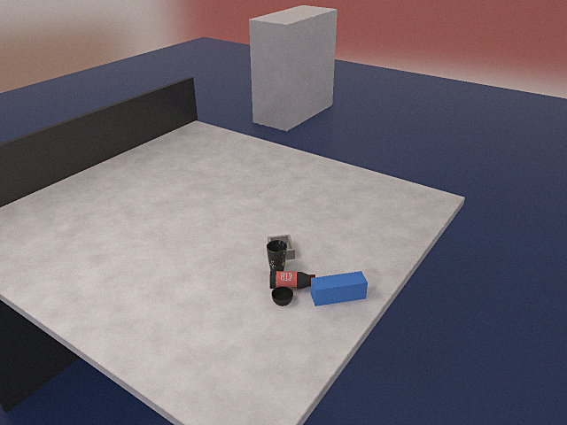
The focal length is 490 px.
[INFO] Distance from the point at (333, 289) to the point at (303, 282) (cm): 8
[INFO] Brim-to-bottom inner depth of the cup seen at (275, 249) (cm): 7
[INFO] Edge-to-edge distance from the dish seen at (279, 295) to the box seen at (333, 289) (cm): 5
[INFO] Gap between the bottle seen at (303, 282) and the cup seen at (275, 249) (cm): 2
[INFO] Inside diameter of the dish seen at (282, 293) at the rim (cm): 5
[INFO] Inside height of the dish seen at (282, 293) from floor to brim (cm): 2
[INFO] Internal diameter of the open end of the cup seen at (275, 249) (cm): 5
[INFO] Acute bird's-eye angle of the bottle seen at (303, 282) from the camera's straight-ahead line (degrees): 87
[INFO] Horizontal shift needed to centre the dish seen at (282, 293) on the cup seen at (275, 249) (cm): 11
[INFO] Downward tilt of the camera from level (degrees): 32
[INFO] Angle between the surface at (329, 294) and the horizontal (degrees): 90
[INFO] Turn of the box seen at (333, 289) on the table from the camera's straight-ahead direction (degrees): 78
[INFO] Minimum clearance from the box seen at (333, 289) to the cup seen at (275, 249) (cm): 10
